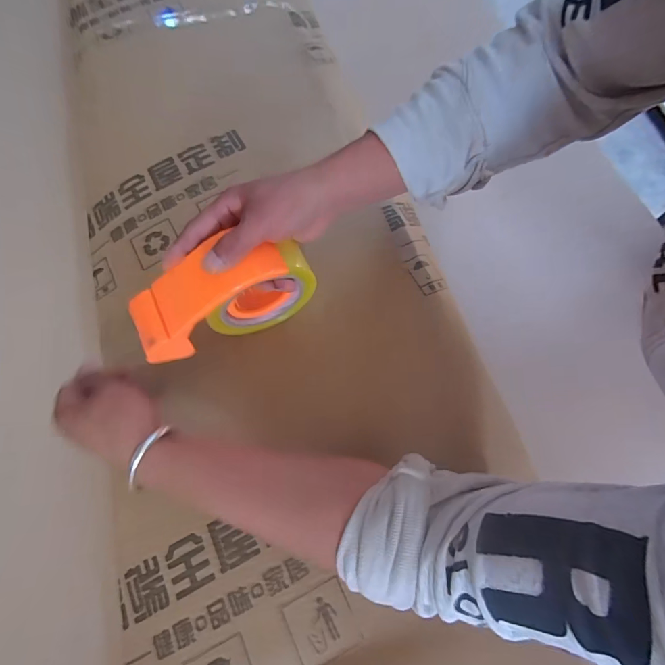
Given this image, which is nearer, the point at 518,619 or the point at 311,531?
the point at 518,619

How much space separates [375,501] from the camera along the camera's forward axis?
302 millimetres

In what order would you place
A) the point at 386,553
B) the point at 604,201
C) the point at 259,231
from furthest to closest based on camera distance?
1. the point at 604,201
2. the point at 259,231
3. the point at 386,553

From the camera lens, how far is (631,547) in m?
0.208

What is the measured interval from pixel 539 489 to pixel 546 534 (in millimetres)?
43

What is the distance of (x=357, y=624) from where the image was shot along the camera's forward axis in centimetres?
34.4

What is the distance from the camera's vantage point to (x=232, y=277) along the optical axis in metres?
0.330

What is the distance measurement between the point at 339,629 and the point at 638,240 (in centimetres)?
66.9

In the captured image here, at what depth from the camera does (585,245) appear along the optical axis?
61.6cm

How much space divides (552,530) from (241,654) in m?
0.284

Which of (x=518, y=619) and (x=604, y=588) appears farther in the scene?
(x=518, y=619)

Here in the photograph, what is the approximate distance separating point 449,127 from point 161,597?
1.633 feet

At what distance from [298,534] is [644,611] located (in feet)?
0.706

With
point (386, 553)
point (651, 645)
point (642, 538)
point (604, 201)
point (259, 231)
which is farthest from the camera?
point (604, 201)

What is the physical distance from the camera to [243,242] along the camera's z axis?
32.1cm

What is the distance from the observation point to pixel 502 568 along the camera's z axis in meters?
0.244

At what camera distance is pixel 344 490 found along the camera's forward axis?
320 mm

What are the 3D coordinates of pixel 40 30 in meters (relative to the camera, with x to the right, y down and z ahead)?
(-0.680, -0.702, 0.913)

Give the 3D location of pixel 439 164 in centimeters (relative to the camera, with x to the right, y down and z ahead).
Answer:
(9.6, -15.0, 35.0)

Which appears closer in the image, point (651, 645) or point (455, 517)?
point (651, 645)

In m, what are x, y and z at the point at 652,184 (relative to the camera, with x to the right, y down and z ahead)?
(1.236, -0.570, 1.514)

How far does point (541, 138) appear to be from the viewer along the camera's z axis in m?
0.348

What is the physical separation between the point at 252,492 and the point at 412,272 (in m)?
0.304
